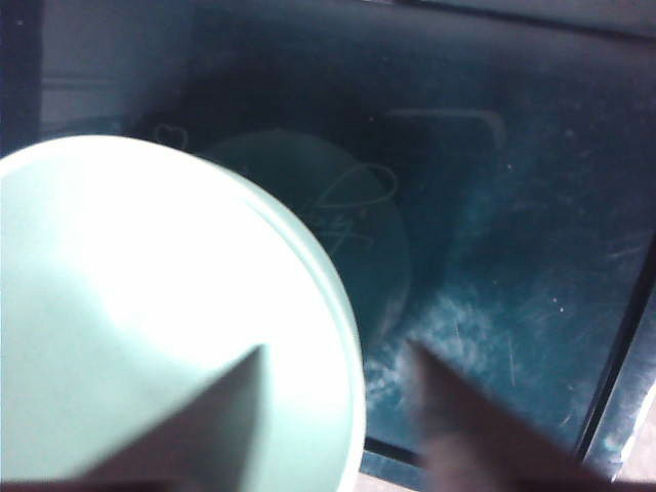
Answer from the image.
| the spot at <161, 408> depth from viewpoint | 15.0 centimetres |
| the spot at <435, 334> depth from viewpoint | 15.1 centimetres |
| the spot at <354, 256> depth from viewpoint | 15.1 centimetres |
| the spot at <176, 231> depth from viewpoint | 13.4 centimetres |
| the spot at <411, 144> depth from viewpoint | 13.9 centimetres |
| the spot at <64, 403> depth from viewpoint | 13.8 centimetres |
